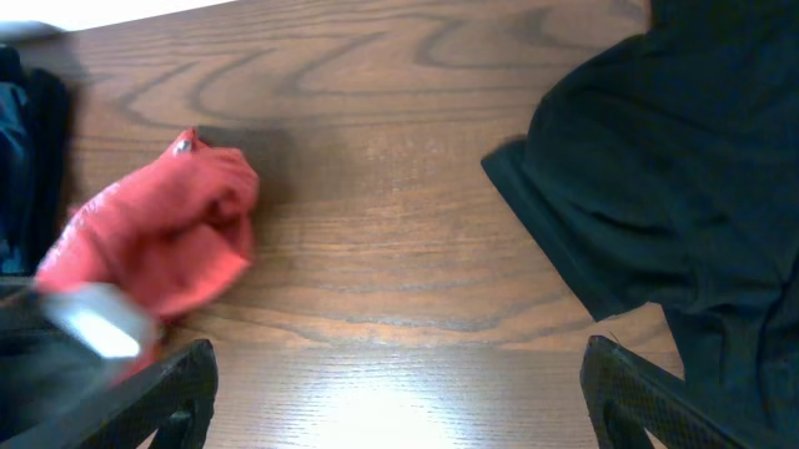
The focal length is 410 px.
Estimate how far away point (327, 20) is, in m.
0.40
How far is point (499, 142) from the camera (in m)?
0.34
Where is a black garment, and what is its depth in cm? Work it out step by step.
Pixel: (34, 100)
Endpoints: (34, 70), (34, 271)
Size in the image = 271 - 70 = 201 px
Actual size ≈ 21.4 cm
Depth = focal length · actual size / size in the image = 410 · 21.4 / 201 = 43.7 cm
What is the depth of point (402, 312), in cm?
34.1
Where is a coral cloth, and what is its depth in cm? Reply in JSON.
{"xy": [156, 238], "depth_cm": 26.5}
